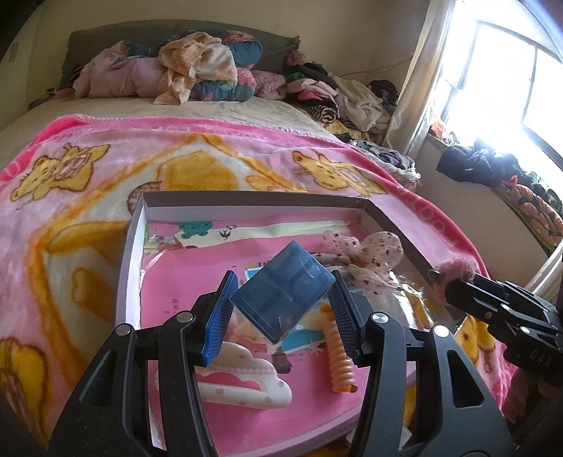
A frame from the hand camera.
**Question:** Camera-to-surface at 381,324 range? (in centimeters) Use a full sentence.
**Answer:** The range from the camera to the surface at 381,324 is 7.1 cm.

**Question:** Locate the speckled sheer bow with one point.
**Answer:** 369,256

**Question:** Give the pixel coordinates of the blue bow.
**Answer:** I can't answer that: there isn't a blue bow in the photo.

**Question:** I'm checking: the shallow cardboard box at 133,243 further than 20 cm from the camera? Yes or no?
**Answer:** No.

